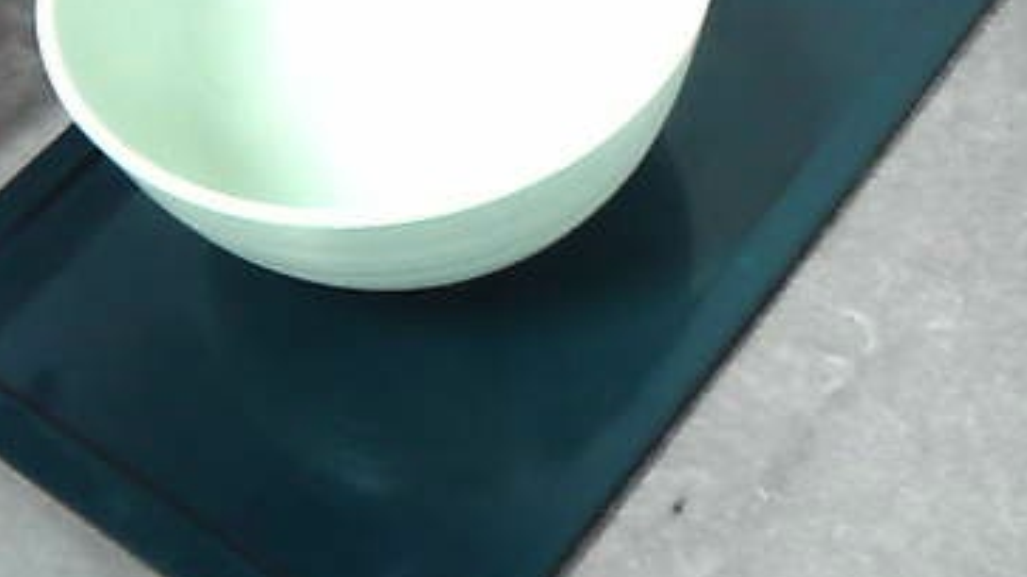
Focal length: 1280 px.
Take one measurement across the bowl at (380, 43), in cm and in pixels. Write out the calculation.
True size ~ 12.4 cm
Edge pixels: (41, 46), (694, 46)
Size in the image = 694 - 41 = 653 px
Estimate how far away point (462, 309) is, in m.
0.288
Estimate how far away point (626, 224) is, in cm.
29.5
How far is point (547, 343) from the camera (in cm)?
28.3
